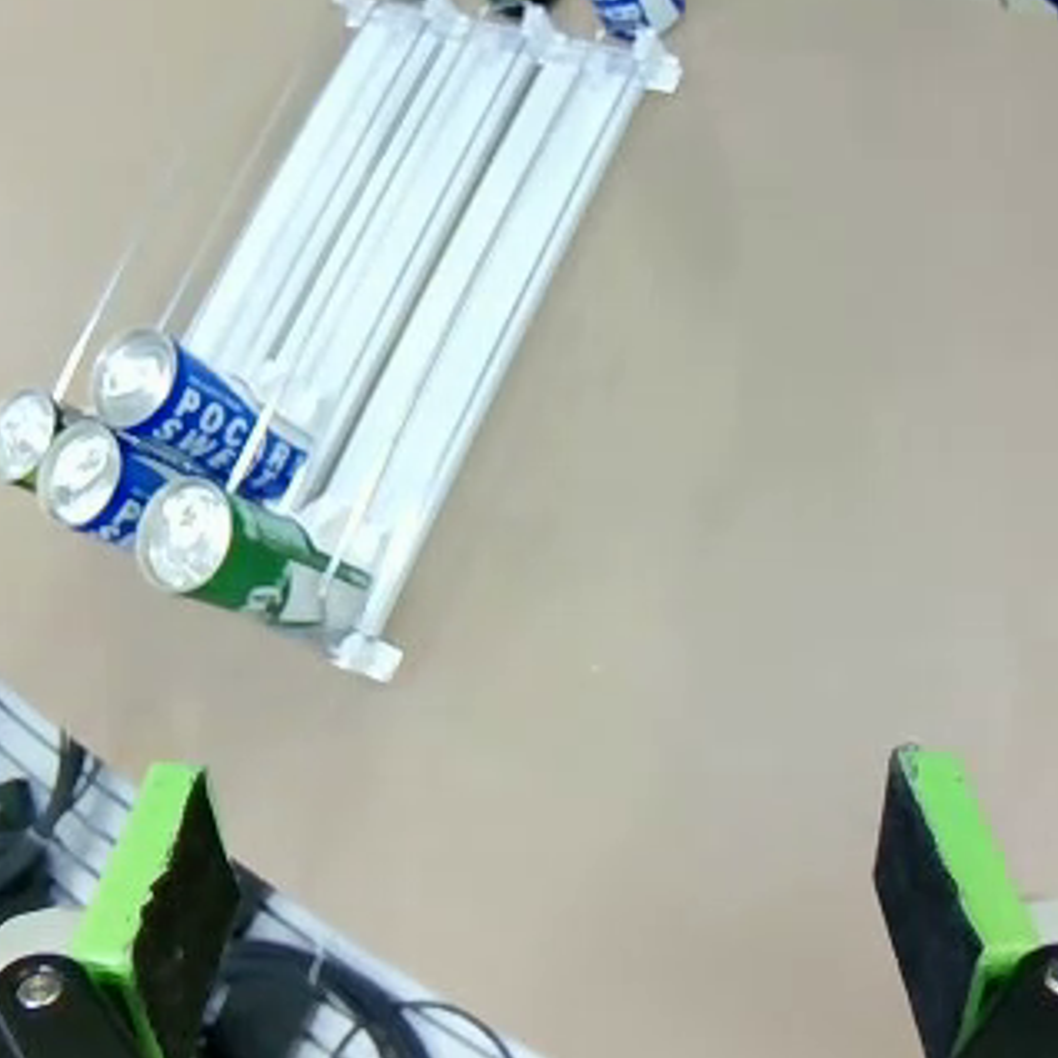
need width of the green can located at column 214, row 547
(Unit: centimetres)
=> Approximately 5 centimetres.
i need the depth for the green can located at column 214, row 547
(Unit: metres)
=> Approximately 0.50 metres.
